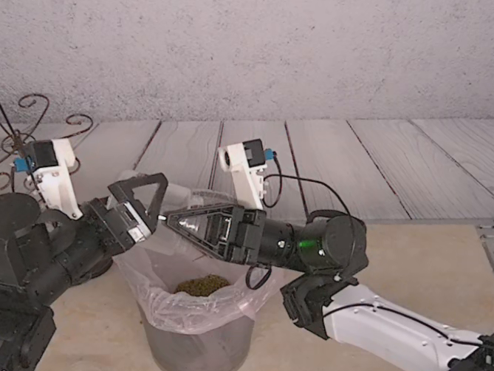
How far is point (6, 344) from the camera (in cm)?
49.3
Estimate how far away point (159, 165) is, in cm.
116.0
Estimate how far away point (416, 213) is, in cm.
126.0
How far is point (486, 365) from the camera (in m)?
0.560
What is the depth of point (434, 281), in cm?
114.4
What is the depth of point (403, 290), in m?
1.114
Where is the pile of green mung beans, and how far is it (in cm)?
(210, 283), 102.8 cm
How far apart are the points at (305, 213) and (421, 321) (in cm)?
68.7
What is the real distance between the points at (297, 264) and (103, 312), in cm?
52.9
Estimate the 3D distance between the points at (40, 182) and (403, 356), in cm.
42.5
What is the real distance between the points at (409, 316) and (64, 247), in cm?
37.5
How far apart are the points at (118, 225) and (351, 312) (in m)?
0.280
